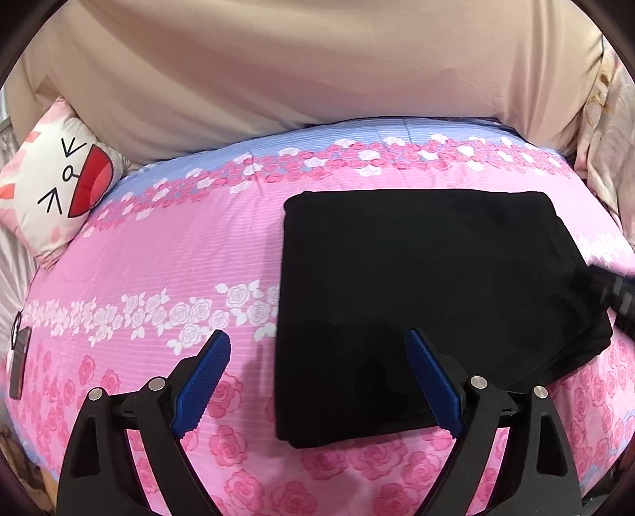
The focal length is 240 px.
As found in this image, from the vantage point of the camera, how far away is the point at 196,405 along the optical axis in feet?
0.24

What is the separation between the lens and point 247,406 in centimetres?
15.4

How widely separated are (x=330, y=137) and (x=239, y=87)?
0.20 metres

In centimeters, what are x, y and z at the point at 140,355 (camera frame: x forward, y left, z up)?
(18.3, 17.5, -8.7)

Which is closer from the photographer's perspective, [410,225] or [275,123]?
[410,225]

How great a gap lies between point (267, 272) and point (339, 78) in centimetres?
34.2

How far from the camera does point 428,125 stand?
0.42m

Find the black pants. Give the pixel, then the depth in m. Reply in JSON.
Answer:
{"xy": [429, 302], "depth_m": 0.162}

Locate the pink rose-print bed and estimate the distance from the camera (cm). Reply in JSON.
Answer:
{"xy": [167, 254], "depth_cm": 27.1}

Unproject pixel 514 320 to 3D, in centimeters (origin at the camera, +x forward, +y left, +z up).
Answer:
(13.7, -14.5, -4.0)

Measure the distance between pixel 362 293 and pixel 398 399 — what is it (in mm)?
79

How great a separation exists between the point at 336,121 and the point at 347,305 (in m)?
0.43

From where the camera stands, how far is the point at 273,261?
0.24 m

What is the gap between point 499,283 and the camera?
0.498 feet

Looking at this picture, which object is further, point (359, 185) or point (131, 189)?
point (131, 189)

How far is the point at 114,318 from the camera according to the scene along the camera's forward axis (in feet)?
0.70

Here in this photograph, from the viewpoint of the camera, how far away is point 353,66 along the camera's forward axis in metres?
0.30

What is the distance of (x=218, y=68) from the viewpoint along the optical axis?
11.46 inches

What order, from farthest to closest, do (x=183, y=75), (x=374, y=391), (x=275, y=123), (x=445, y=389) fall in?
(x=275, y=123) → (x=183, y=75) → (x=374, y=391) → (x=445, y=389)
